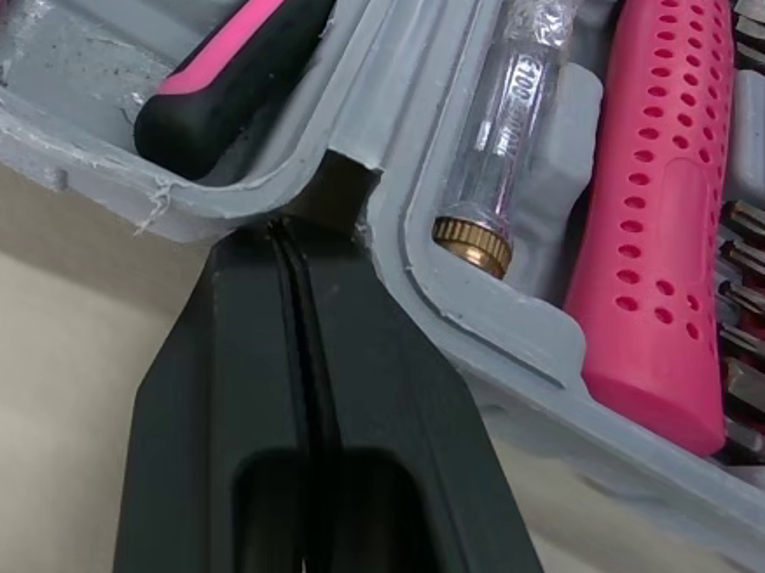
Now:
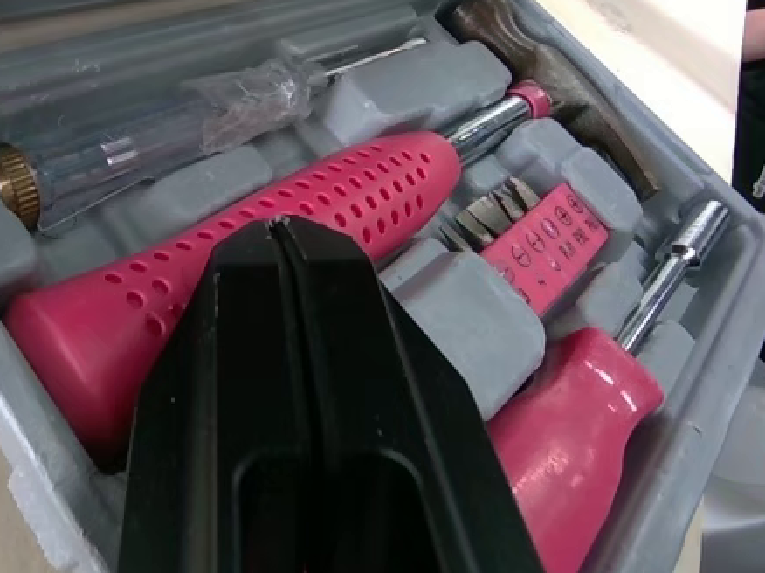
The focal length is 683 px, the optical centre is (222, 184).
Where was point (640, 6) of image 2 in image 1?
out of view
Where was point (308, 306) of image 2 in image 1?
on the gripper
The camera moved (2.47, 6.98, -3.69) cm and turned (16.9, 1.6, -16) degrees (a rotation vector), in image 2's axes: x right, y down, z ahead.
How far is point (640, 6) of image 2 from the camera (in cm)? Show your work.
Match in image 1: out of view, so can't triangulate
Estimated depth: about 32.3 cm
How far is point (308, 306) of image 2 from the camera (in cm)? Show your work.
Match in image 1: it moves with the camera, so can't triangulate
Estimated depth: about 7.0 cm
